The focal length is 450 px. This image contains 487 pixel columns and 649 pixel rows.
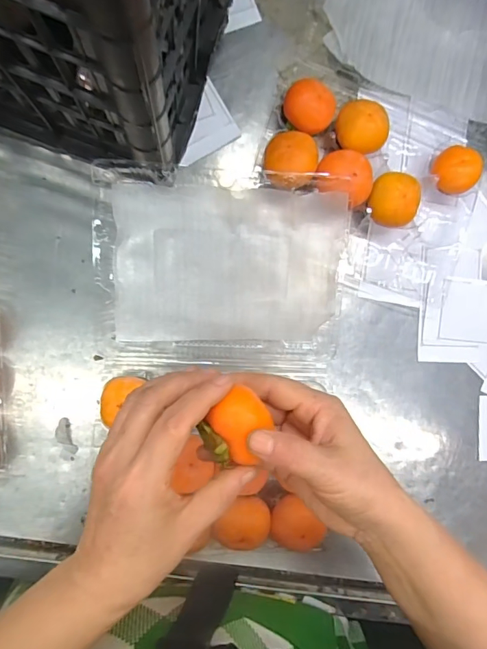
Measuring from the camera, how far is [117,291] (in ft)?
1.334

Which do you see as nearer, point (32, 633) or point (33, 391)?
point (32, 633)

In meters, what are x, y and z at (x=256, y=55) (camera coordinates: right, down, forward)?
(0.013, -0.269, 0.446)

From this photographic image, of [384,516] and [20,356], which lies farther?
[20,356]

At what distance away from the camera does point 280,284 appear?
418mm

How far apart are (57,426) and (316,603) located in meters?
0.300

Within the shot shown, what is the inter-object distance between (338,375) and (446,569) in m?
0.214

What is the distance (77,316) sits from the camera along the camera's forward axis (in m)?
0.432

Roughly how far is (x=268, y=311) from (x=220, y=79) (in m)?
0.236

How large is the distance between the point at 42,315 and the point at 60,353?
40 millimetres

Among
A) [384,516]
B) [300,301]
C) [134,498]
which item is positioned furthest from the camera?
[300,301]

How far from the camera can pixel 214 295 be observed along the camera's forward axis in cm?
42.1

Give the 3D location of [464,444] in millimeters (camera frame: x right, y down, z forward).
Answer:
(237, 129, 480)

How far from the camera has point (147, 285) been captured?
0.412 m

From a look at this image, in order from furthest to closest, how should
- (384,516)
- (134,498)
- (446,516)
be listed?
(446,516)
(384,516)
(134,498)

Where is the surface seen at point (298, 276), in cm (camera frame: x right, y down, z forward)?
(5.1, -4.5, 41.3)

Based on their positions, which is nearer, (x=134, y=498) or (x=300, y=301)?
(x=134, y=498)

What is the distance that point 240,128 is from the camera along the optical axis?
445 mm

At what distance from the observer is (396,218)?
0.424 metres

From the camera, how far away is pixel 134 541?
9.45 inches

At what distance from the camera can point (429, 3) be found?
456 mm

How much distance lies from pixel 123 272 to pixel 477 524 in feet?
1.478

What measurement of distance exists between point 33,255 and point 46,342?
8.5 cm
